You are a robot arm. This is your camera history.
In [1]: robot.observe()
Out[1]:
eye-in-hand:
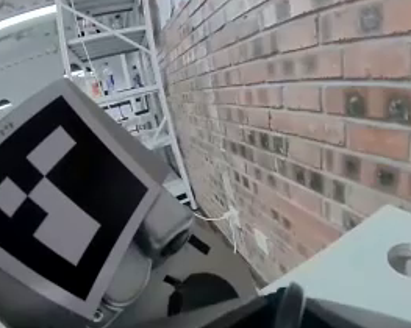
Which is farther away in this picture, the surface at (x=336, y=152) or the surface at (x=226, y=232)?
surface at (x=226, y=232)
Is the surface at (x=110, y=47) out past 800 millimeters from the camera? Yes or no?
yes
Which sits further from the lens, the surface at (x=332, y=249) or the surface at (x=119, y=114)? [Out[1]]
surface at (x=119, y=114)
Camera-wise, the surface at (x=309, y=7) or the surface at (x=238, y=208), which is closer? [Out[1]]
surface at (x=309, y=7)
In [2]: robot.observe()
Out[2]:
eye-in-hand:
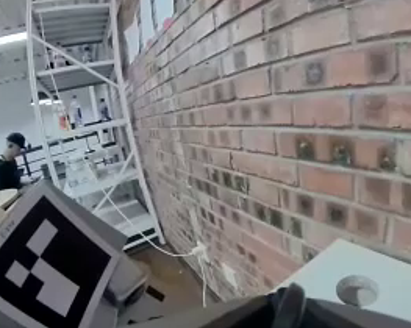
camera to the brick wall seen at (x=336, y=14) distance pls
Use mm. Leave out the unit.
266
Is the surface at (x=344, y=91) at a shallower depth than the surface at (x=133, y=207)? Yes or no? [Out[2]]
yes
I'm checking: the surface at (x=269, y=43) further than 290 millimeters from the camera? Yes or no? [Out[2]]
yes
